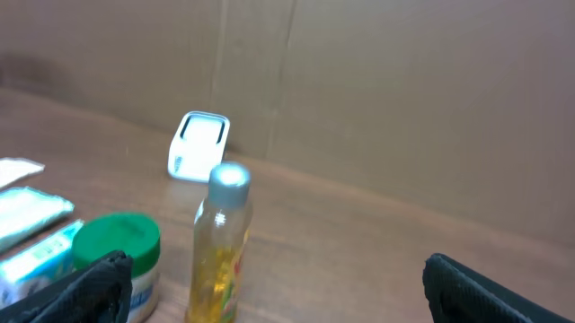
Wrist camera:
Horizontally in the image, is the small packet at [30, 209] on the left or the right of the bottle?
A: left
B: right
A: left
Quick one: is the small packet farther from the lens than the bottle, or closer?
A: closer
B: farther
B: farther
